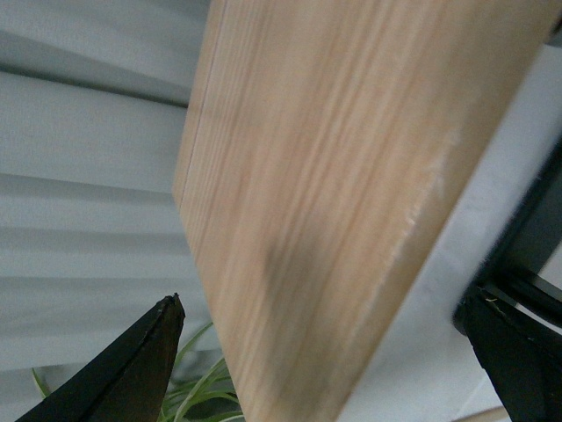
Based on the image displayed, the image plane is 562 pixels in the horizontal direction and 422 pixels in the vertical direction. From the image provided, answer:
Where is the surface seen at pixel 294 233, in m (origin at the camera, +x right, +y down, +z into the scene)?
(0.005, 0.006, 0.120)

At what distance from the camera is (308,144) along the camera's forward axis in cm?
11.8

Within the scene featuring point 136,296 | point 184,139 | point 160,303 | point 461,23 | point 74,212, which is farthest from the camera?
point 136,296

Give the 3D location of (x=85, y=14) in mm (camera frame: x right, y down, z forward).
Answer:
(-152, -156, 270)

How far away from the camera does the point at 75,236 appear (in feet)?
1.169

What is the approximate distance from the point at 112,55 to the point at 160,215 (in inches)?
6.57

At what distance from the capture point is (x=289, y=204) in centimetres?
12.5

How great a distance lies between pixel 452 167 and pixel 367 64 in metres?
0.040

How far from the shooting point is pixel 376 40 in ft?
0.307

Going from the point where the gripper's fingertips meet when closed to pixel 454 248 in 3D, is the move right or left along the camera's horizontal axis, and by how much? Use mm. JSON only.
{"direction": "right", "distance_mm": 35}

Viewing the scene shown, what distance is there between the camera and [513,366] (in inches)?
3.24

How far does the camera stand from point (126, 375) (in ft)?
0.232

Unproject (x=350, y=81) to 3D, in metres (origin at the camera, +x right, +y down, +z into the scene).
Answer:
(0.020, -0.039, 0.101)

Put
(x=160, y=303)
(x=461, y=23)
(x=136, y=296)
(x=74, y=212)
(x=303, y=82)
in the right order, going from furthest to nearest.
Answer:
(x=136, y=296) → (x=74, y=212) → (x=303, y=82) → (x=160, y=303) → (x=461, y=23)

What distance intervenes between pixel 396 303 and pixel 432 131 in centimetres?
4.3

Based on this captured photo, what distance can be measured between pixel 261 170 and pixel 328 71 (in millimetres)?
52

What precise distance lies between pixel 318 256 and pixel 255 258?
0.045 m

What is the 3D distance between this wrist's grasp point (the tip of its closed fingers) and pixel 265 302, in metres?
0.037

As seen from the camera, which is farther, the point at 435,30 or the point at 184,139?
the point at 184,139

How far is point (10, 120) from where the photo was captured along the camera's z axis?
0.277m

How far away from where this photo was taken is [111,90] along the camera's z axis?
0.311 m

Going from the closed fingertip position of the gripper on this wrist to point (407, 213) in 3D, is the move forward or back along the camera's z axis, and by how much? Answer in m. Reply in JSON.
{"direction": "back", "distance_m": 0.022}

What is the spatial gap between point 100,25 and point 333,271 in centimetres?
29.0

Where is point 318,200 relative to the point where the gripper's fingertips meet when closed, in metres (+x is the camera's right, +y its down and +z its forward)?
(0.003, -0.026, 0.008)

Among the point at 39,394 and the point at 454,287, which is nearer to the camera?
the point at 454,287

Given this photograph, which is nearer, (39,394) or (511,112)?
(511,112)

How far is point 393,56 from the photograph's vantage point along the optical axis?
8.7 cm
